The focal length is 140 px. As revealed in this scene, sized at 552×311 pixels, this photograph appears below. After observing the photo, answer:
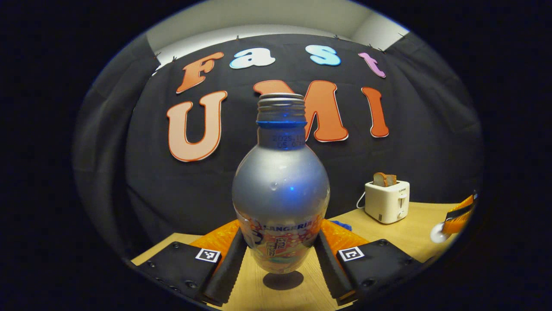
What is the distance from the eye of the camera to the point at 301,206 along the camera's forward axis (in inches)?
2.77

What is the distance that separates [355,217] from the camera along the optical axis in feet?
1.53

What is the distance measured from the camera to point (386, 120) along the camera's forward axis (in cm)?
50.2

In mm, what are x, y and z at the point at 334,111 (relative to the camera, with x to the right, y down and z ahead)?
(247, -224, 517)

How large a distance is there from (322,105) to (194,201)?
2.179 ft

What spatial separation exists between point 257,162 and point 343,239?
0.10 m

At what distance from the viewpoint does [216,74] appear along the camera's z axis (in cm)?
49.4

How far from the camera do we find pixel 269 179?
72mm

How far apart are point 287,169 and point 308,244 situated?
0.272ft

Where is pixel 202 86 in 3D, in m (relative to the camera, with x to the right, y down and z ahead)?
(-0.328, -0.365, 0.482)

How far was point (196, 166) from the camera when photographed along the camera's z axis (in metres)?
0.44

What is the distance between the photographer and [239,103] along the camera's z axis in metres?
0.47

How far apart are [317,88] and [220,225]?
29.67 inches

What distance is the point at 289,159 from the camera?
0.08 meters

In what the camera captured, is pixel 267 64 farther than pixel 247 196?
Yes

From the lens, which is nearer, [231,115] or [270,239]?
[270,239]

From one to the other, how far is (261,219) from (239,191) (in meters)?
0.02

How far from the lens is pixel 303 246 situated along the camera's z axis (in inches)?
3.57

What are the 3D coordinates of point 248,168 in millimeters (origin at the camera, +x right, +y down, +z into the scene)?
(-16, 7, 81)

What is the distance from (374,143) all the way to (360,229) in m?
0.42

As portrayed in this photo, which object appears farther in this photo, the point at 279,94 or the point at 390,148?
the point at 390,148
